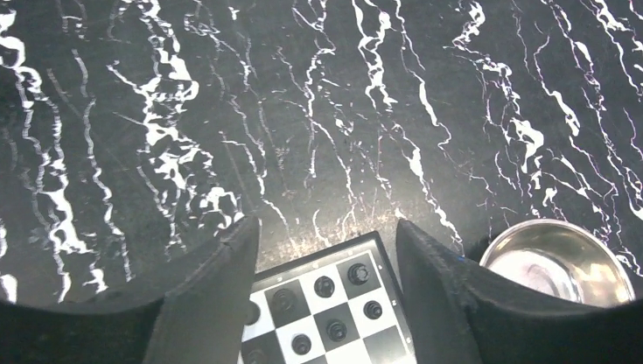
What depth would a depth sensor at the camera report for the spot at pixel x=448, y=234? 351 mm
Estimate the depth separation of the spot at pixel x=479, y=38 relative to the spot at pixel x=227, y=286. 302 mm
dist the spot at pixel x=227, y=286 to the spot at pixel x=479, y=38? 406 mm
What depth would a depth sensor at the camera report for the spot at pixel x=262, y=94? 376 mm
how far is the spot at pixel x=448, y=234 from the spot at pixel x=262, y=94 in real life 224 mm
